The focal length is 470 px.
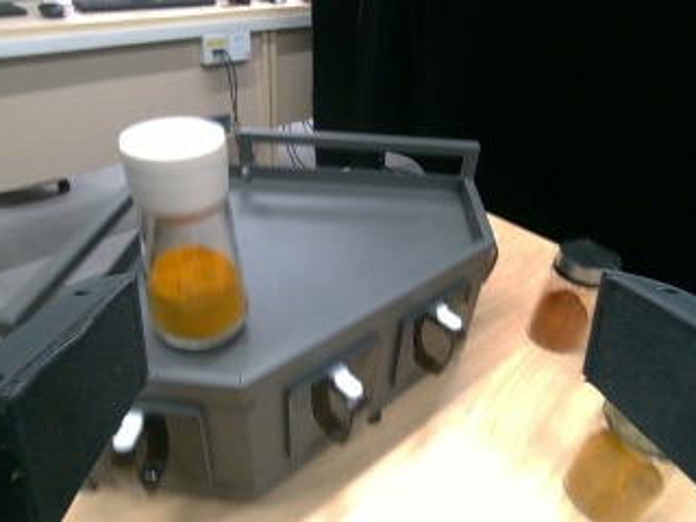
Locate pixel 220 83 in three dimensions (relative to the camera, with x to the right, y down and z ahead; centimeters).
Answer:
(-47.2, -65.7, 171.7)

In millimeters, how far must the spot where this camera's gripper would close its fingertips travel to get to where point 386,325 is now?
235

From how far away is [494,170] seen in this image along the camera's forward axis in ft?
4.346

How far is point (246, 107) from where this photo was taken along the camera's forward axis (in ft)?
5.955

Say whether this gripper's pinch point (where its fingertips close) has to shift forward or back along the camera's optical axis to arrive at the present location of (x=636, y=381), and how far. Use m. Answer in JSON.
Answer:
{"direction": "back", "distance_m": 0.024}

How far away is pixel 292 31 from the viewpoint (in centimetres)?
176.5

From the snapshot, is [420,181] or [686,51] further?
[686,51]

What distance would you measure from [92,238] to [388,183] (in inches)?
11.22

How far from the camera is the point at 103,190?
2.176 m

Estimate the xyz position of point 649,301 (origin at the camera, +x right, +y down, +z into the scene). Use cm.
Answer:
(5.2, 0.7, 8.6)

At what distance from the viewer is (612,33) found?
0.929 m

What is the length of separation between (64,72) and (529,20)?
1.322 meters

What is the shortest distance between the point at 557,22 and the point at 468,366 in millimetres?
894

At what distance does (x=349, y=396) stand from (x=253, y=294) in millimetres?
104

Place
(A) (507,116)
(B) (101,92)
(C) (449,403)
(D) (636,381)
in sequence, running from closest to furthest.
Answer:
(D) (636,381) → (C) (449,403) → (A) (507,116) → (B) (101,92)

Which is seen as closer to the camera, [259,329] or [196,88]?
[259,329]

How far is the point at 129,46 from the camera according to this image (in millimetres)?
1474

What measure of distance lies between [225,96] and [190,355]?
1.645 m

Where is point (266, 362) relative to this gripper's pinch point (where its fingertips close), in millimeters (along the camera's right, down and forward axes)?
(-50, 53, 166)

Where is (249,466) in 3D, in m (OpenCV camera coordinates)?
(-0.068, 0.141, 0.318)

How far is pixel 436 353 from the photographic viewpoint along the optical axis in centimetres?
40.4

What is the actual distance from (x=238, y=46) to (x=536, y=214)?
3.836 ft

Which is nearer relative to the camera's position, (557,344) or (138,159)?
(138,159)

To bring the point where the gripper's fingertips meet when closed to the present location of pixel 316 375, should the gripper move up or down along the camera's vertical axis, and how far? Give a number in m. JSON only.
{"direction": "down", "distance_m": 0.067}

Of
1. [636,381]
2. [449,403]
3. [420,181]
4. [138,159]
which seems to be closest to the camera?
[636,381]

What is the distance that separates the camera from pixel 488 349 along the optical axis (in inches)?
19.71

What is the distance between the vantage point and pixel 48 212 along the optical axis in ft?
6.485
